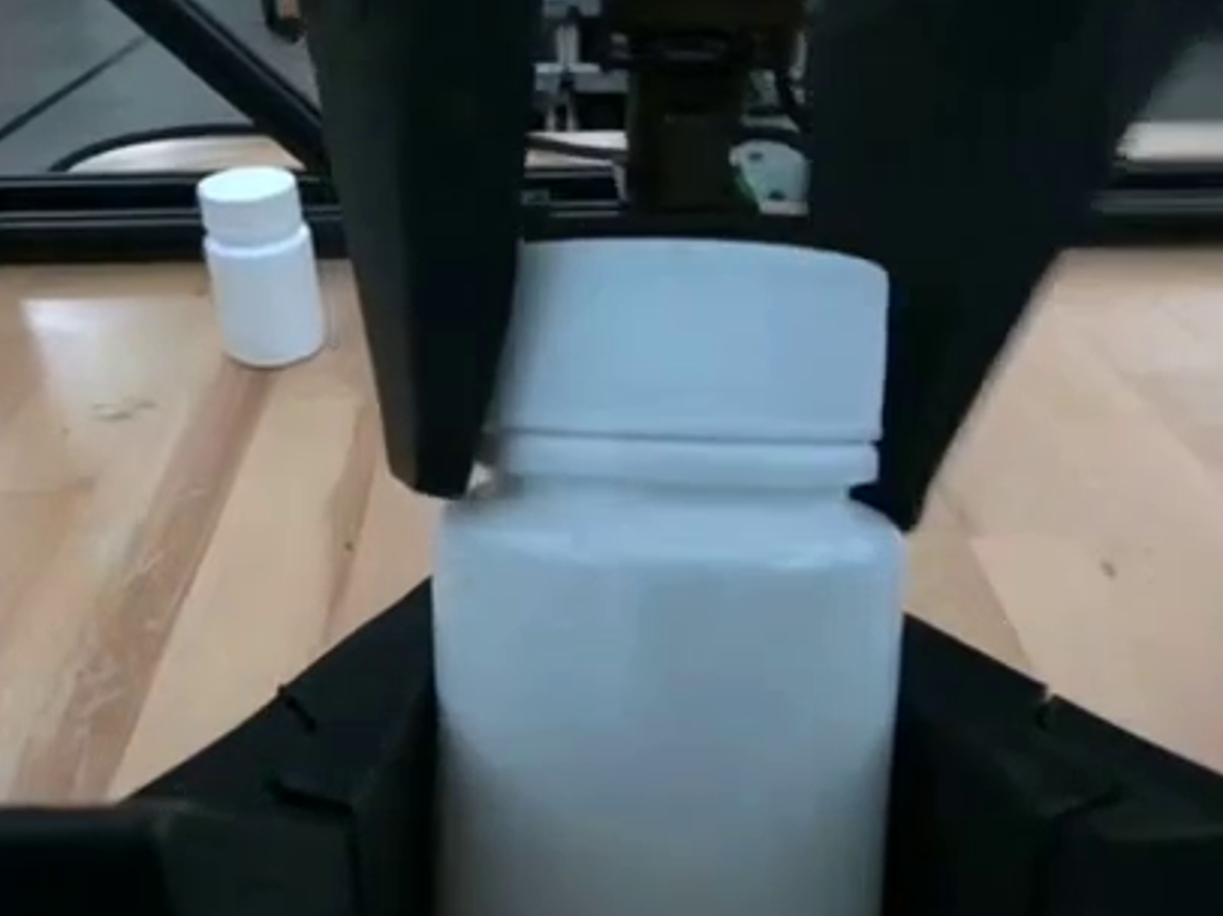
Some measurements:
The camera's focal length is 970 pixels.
> Does the bottle at (667, 586) sit sideways between the cap at (245, 197) and the image's right edge?
Yes.
> Is it correct to say that the cap at (245, 197) sits nearer to the camera than the bottle at (667, 586)?
No.
> A vertical partition drawn in the image halfway between the cap at (245, 197) and the bottle at (667, 586) splits the picture in two. Which part holds the cap at (245, 197): right or left?
Left.
> A list sorted from nearest to farthest from the camera puts the cap at (245, 197) before the bottle at (667, 586). Is that order wrong or correct?
Wrong.
> If the photo is revealed on screen with a downward wipe, which of the bottle at (667, 586) or the cap at (245, 197) shows up first?
The cap.
